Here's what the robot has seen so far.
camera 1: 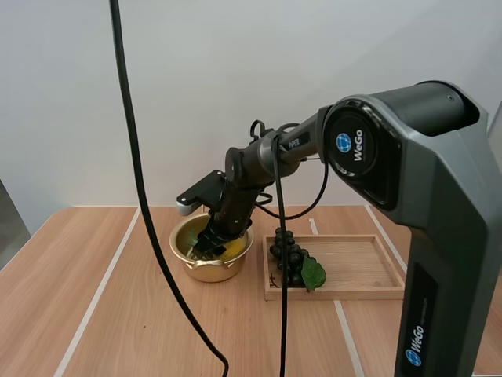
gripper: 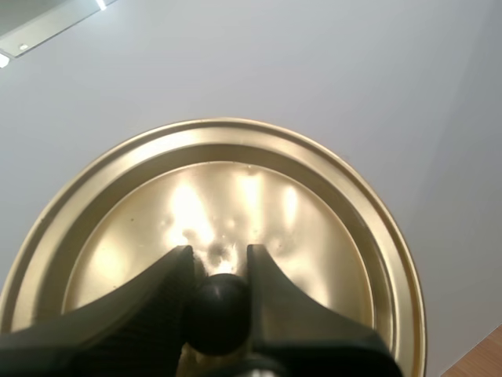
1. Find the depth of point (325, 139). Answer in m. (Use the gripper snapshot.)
0.423 metres.
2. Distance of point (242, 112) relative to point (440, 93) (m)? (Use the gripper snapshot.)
0.318 metres.
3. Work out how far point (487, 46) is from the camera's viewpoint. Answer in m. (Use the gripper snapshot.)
0.481 metres.
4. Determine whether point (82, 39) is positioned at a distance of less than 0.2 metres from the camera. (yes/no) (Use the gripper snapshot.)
No.
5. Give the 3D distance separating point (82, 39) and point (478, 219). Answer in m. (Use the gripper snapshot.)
0.652 metres.
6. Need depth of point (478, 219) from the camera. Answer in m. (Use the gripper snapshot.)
0.531 metres.
